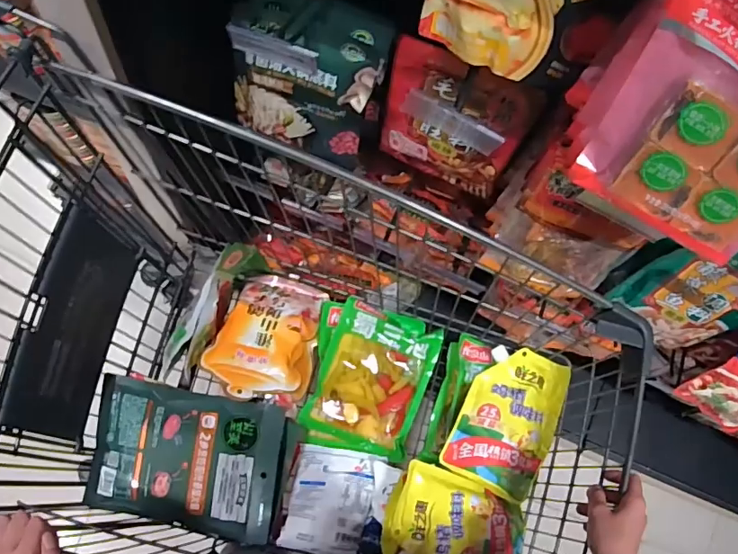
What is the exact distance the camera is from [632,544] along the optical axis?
0.435 m

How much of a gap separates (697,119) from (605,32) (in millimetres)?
146

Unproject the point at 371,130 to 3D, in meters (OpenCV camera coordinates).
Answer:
(0.003, -0.216, 0.797)

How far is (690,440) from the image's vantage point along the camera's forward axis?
1152mm

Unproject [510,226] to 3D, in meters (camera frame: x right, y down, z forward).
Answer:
(0.168, -0.063, 0.647)

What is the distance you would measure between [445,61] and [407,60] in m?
0.045

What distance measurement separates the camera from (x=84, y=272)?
587 millimetres

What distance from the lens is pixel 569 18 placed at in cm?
42.9

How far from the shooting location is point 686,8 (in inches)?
11.79

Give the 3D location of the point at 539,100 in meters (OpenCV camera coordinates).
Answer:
(0.191, -0.204, 0.587)

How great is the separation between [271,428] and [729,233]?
1.890ft

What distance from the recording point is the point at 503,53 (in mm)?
470

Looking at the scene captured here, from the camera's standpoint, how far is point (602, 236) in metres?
0.620

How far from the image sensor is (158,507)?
0.621m

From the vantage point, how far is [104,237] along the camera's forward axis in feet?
2.015

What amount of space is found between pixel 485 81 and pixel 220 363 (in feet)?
1.604
